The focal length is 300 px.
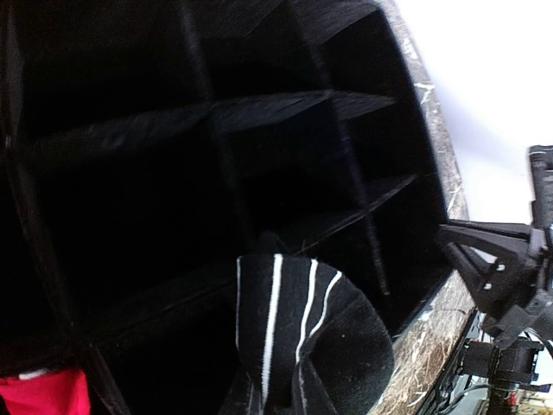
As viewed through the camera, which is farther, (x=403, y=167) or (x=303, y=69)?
(x=403, y=167)

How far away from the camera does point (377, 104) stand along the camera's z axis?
212 mm

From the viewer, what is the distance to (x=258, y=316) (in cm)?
7.5

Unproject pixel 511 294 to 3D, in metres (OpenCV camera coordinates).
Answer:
(0.180, 0.063, 0.163)

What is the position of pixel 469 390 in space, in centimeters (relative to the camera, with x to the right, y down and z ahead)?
(38.9, 35.3, 41.0)

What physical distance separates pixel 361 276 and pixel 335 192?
0.062m

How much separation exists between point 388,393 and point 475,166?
1.445ft

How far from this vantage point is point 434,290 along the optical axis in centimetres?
19.8

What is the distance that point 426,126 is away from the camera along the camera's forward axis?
20.8cm

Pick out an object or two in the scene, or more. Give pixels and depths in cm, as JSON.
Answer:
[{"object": "striped sock", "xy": [302, 328], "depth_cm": 7.8}]

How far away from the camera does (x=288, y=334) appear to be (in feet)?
0.245

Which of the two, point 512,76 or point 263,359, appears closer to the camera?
point 263,359

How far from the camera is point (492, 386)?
32.2 cm

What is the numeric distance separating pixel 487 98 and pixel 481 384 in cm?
57.1

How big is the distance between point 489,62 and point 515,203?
27.0cm

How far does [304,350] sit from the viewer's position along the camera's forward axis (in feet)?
0.250

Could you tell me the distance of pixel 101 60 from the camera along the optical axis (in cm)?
14.4

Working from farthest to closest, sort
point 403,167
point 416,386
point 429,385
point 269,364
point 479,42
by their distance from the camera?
1. point 479,42
2. point 429,385
3. point 416,386
4. point 403,167
5. point 269,364
